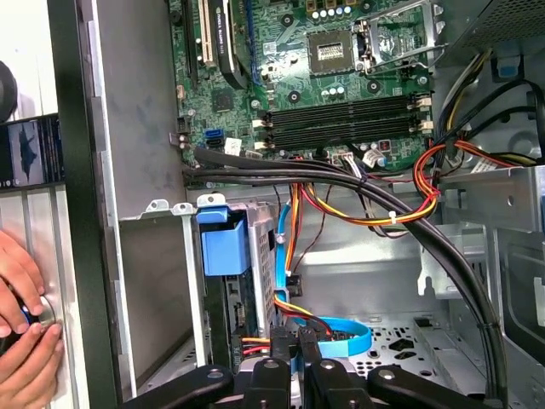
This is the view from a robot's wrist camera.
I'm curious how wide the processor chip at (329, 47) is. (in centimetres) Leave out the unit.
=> 4
